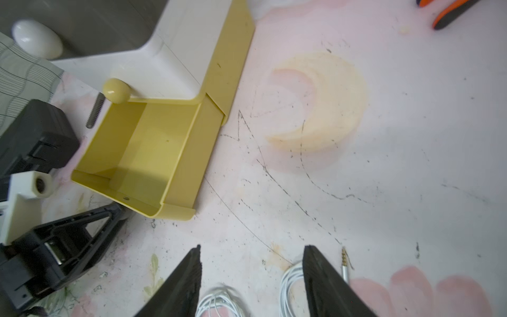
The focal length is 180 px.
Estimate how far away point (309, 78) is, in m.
0.258
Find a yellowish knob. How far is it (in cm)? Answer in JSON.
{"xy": [117, 89], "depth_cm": 21.5}
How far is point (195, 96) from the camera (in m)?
0.216
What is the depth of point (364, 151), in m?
0.204
